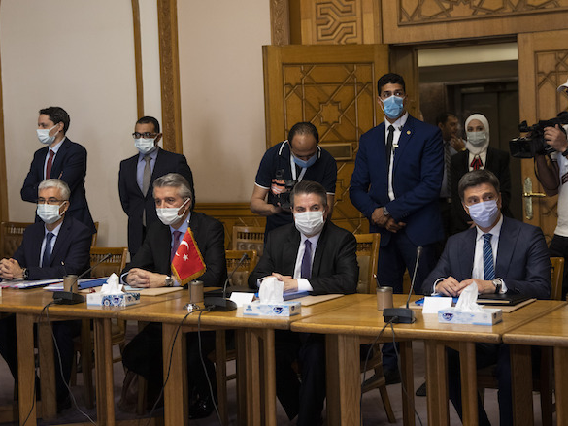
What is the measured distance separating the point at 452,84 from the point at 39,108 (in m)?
5.34

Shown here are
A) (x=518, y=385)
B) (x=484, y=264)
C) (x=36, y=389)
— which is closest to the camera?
(x=518, y=385)

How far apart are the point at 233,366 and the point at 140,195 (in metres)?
1.25

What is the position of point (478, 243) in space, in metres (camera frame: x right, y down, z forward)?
(0.81, 0.13, 3.59)

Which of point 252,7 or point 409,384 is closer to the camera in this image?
point 409,384

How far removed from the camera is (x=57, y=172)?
5561mm

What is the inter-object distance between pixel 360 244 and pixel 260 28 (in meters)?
3.07

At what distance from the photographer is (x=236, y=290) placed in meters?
3.57

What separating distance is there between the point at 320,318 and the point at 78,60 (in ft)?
16.5

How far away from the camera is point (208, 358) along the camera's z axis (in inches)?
154

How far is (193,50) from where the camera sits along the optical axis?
6912 millimetres

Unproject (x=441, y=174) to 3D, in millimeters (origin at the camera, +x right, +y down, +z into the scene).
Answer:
(856, -211, 4667)

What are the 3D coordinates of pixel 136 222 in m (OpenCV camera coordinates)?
(-0.95, 0.06, 5.49)

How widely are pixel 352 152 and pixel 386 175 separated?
1.53m

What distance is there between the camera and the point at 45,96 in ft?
24.6

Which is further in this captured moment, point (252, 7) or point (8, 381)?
point (252, 7)

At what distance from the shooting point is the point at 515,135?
10529 millimetres

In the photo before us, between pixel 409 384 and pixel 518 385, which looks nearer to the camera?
pixel 518 385

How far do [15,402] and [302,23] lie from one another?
3.79 m

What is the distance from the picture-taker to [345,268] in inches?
147

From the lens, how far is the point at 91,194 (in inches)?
290

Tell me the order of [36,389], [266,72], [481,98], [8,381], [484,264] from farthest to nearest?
[481,98] > [266,72] > [8,381] > [36,389] > [484,264]

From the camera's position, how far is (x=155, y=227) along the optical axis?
14.0ft
